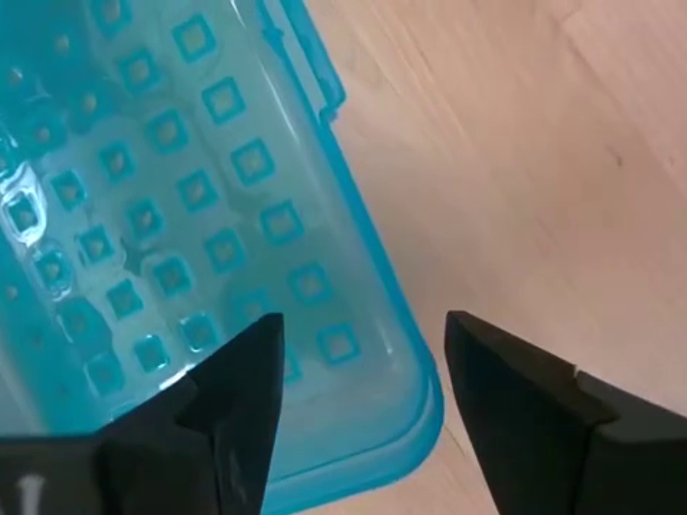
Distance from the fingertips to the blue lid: 0.085 m.
